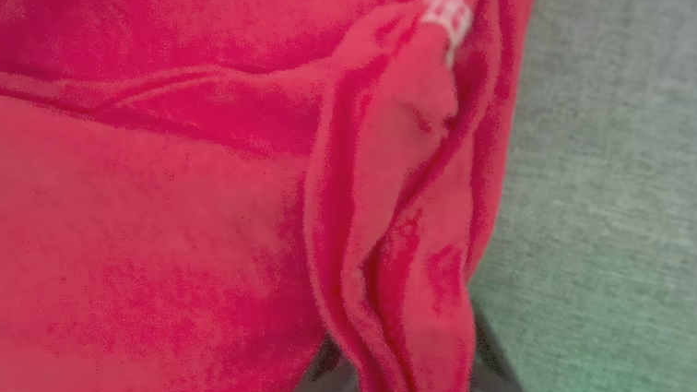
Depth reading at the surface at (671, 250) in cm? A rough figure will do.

9 cm

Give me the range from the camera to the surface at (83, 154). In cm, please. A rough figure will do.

10 cm

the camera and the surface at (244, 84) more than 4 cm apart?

yes

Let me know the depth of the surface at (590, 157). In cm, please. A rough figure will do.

9 cm

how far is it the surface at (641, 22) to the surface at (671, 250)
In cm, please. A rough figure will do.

5 cm

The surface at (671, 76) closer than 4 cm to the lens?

no

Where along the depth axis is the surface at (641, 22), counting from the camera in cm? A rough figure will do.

9 cm

